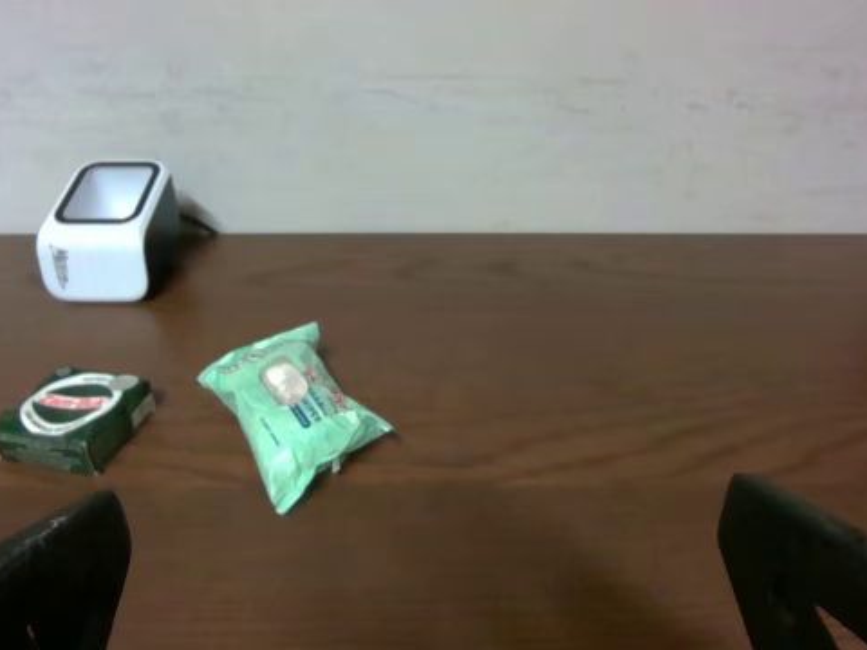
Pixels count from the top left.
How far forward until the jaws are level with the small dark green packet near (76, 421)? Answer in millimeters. 197 mm
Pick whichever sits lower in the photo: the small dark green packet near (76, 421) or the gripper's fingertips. the gripper's fingertips
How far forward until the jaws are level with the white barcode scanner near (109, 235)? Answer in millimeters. 373 mm
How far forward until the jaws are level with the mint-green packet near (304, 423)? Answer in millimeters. 191 mm
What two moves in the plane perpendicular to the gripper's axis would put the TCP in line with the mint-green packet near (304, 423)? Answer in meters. left by 0.06 m; down by 0.11 m
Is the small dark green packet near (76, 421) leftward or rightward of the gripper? left
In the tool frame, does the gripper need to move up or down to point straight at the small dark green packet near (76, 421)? down
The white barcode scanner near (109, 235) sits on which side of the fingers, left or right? left
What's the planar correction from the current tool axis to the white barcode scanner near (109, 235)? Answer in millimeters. left by 240 mm; down by 57 mm
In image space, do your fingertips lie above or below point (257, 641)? above
